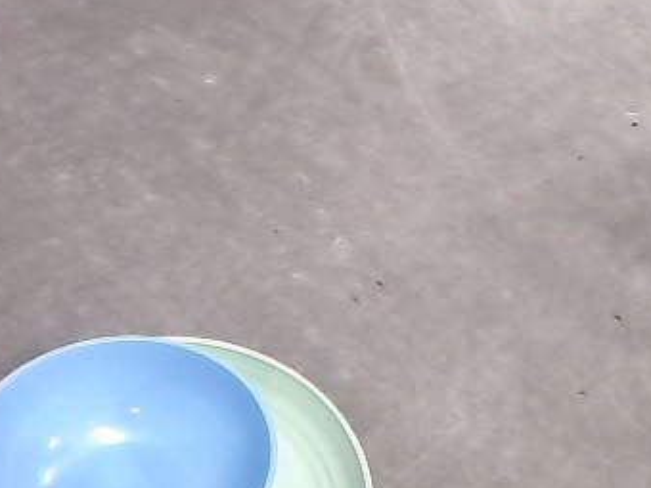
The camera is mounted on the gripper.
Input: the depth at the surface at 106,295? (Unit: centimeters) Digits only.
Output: 53.5
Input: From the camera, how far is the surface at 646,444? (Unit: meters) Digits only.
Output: 0.498
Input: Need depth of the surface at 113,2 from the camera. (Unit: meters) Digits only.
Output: 0.797
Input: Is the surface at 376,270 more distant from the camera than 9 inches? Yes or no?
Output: yes
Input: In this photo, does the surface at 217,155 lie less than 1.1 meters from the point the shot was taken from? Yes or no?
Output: yes
